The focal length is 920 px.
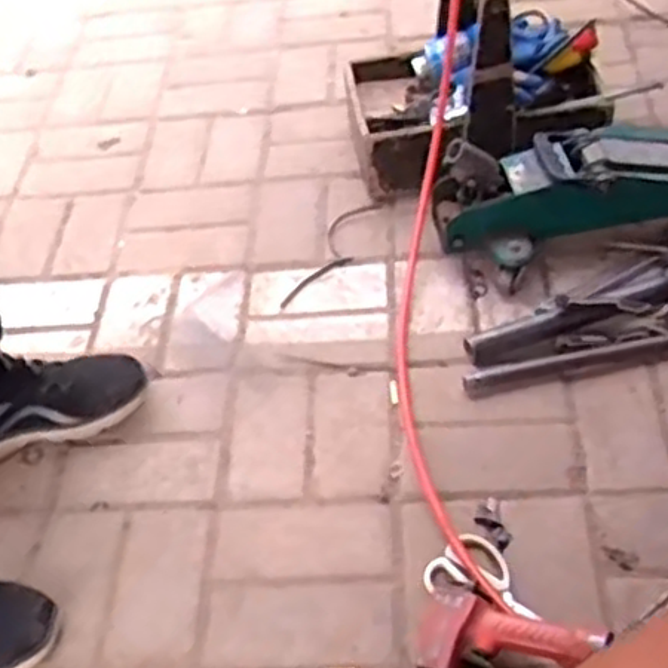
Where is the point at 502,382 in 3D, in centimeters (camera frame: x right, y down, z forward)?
(19.4, 5.8, 107.4)

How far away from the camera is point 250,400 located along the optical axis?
110.2cm

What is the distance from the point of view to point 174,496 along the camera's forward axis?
1.009m

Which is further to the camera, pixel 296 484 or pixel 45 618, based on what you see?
pixel 296 484

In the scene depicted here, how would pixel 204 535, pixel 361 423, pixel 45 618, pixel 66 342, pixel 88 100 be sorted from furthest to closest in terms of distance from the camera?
pixel 88 100 → pixel 66 342 → pixel 361 423 → pixel 204 535 → pixel 45 618

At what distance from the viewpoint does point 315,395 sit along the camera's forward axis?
110.3 cm

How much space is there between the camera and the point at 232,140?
1487mm

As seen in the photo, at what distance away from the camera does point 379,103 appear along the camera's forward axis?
1373mm

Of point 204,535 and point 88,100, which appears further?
point 88,100

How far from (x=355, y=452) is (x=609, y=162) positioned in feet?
1.519

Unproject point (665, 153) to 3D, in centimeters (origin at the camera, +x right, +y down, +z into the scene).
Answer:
(39.9, -21.4, 115.4)

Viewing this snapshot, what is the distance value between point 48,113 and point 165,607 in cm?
103.7

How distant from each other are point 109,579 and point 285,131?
825mm

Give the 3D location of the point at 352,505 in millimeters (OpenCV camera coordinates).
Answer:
(19, 188, 987)

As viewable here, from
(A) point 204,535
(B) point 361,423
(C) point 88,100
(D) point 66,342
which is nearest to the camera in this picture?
(A) point 204,535

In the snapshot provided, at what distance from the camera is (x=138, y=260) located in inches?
50.91

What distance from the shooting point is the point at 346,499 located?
0.993m

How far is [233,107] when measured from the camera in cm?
159.8

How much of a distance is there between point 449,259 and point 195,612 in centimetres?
59.0

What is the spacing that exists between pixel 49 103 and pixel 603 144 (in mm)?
973

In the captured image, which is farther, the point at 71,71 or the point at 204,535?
the point at 71,71

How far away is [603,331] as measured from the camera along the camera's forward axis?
1094 millimetres

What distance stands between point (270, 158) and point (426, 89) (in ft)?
0.845
